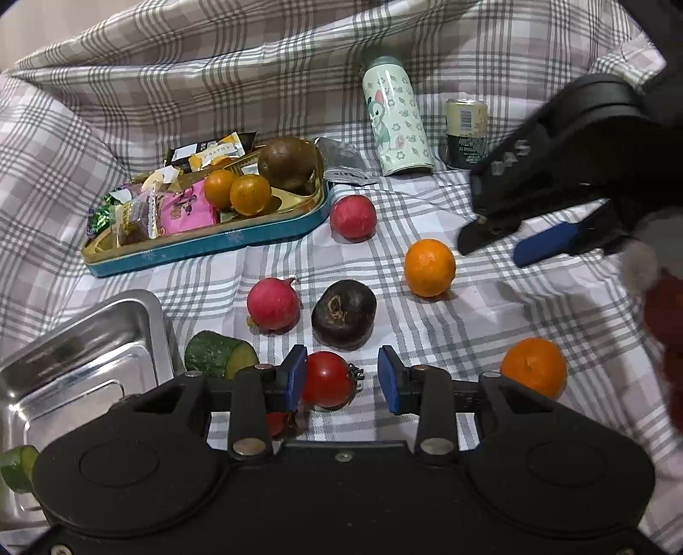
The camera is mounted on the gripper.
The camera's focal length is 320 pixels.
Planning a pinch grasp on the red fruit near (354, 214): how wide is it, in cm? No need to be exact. 4
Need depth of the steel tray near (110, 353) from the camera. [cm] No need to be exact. 21
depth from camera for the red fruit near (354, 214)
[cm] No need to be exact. 27
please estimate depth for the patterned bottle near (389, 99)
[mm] 338
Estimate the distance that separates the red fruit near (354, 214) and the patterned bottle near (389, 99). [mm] 182
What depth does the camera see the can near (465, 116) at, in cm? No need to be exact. 34
